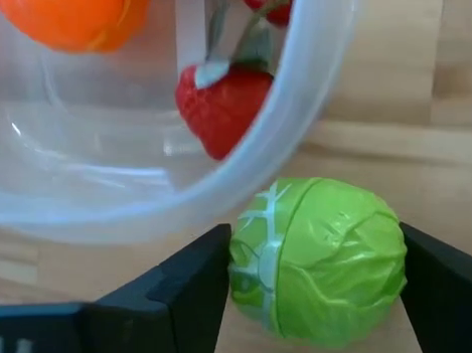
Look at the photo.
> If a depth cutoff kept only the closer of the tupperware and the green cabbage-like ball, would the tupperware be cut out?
yes
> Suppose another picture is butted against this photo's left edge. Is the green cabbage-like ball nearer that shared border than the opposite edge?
no
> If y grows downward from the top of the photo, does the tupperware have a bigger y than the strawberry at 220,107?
yes
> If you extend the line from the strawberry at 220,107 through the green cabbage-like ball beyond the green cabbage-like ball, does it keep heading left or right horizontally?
right
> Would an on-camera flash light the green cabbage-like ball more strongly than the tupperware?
yes
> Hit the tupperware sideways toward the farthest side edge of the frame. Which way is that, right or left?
right
